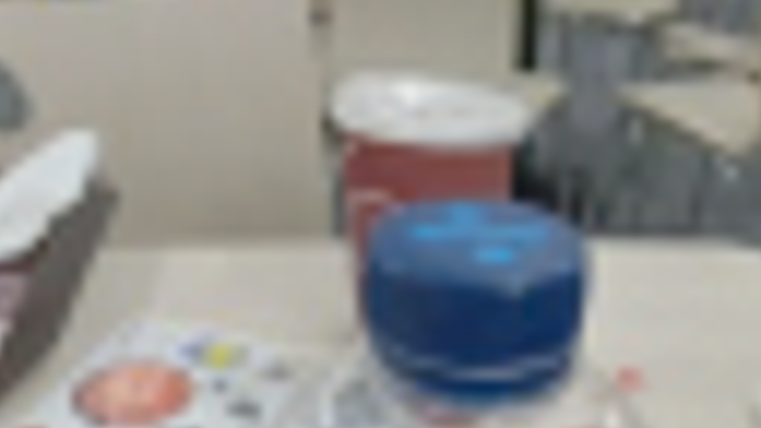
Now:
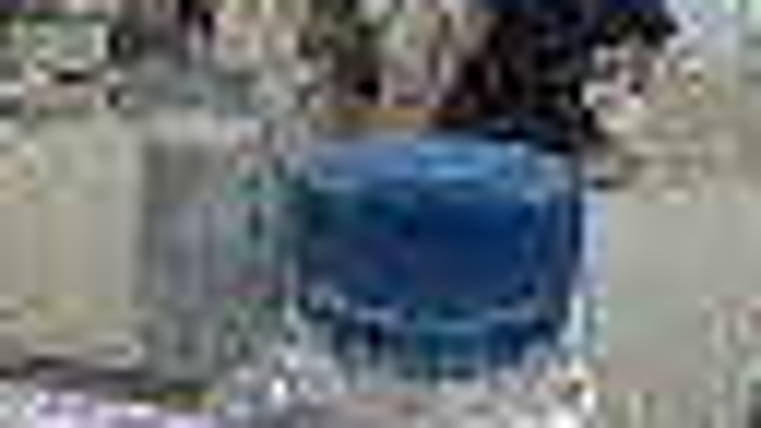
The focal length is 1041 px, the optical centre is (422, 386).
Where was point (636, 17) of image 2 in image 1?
out of view
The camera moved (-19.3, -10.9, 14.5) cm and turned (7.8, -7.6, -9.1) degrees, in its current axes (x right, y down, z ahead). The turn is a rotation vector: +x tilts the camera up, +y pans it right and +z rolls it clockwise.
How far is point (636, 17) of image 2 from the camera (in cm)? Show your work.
Same point in image 1: out of view, so can't triangulate
Depth by eye ≈ 239.9 cm
